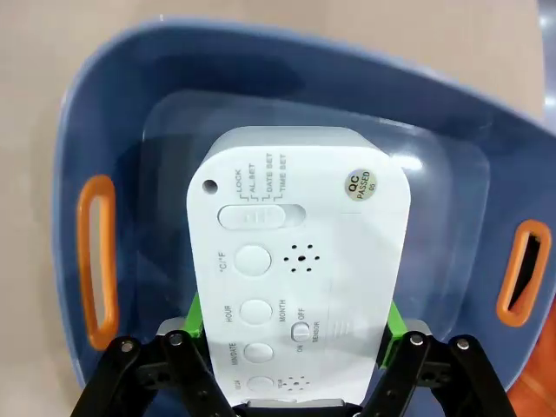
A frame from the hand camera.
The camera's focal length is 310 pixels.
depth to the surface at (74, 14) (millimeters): 151
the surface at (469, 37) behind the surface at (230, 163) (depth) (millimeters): 124
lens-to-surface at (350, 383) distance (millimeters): 118
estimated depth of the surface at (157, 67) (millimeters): 121
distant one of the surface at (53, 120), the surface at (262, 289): surface at (53, 120)
